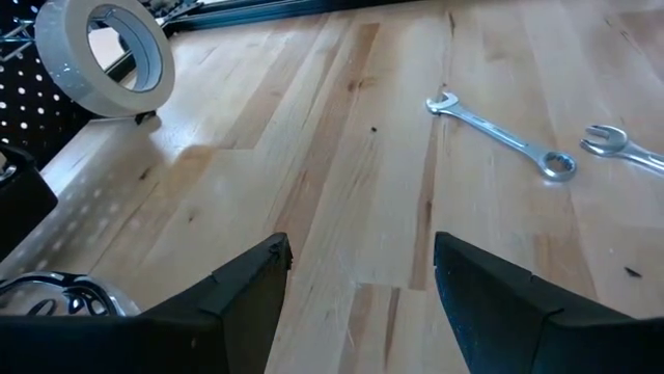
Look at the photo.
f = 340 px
Prompt: Taking x to grow rightward, would the offset dx = x_centre - x_object for the pale tape roll be positive or negative?
1) negative
2) positive
Response: 2) positive

Prompt: Going by the picture, should the pale tape roll be shifted left or right to make it more off-centre?
1) left
2) right
Response: 1) left

